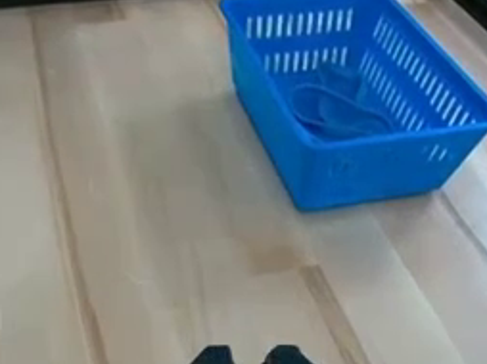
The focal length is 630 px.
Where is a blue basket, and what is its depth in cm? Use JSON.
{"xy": [301, 33], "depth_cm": 40.0}
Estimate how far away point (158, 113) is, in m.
0.400
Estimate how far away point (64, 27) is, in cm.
46.4
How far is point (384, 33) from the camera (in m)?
0.386
